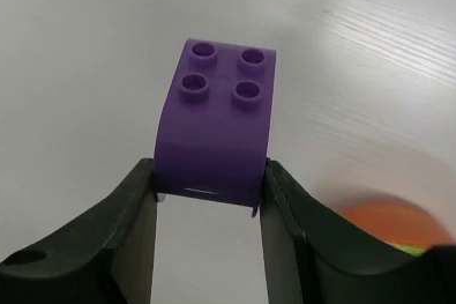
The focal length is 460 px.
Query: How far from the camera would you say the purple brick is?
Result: around 13.8 centimeters
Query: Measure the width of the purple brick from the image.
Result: around 3.3 centimeters
